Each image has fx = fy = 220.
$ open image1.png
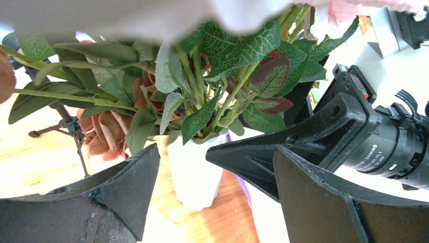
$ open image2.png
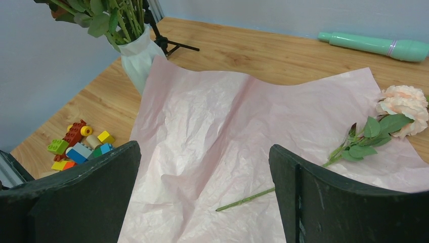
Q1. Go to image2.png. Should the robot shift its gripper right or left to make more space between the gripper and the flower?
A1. Left

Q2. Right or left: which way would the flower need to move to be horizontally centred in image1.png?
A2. Right

